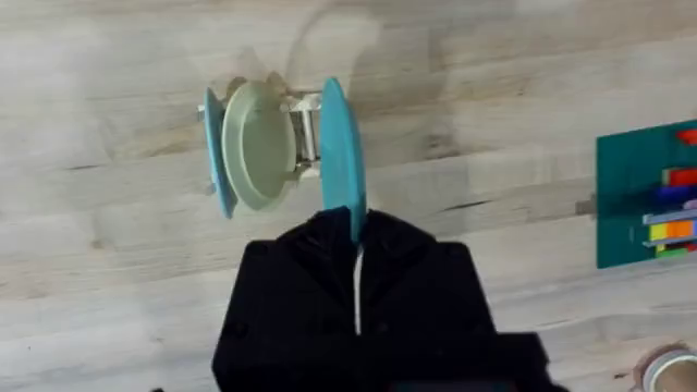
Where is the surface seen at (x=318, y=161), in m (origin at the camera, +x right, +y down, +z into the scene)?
(-0.035, -0.029, 0.407)

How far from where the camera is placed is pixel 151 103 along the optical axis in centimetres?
39.4

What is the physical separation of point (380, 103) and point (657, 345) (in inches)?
18.85

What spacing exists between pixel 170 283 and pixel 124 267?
5.1 cm

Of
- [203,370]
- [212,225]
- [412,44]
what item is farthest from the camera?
[203,370]

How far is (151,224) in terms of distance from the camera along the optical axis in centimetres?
42.6

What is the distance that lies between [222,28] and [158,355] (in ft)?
1.233

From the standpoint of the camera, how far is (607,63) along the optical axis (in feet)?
1.362

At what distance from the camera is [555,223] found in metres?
0.459

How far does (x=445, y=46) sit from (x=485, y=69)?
0.047 metres

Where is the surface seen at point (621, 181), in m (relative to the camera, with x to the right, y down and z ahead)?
(0.302, -0.010, 0.449)

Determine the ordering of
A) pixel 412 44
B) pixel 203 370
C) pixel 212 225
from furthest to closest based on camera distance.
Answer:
pixel 203 370
pixel 212 225
pixel 412 44

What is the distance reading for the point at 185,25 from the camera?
1.242 feet

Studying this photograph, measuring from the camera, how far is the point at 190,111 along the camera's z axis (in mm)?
399

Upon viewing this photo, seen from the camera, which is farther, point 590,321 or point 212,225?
point 590,321

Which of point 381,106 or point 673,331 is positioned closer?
point 381,106

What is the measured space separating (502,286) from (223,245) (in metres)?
0.327

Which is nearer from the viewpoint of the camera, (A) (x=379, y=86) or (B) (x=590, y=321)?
(A) (x=379, y=86)

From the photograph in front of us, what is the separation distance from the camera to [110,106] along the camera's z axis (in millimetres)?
392

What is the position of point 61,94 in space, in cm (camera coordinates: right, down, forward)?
(-28.3, -9.4, 38.6)

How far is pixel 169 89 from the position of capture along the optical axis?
1.287 ft

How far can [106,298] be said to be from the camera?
1.461 ft

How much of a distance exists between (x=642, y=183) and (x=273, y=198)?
0.410 meters
